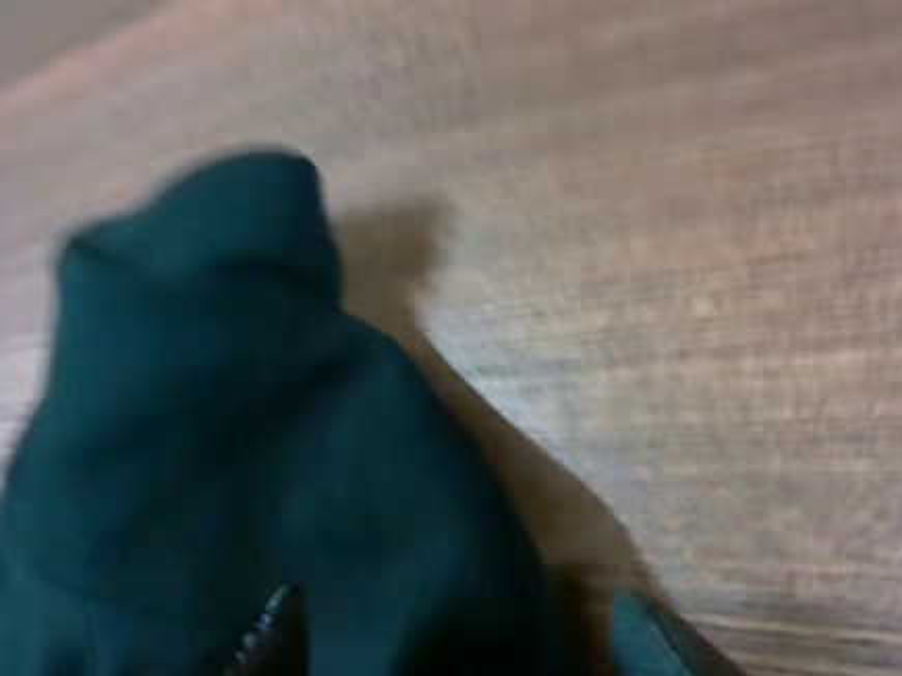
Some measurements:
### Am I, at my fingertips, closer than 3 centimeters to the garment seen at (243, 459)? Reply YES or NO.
NO.

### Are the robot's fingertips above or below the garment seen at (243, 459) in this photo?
Below.

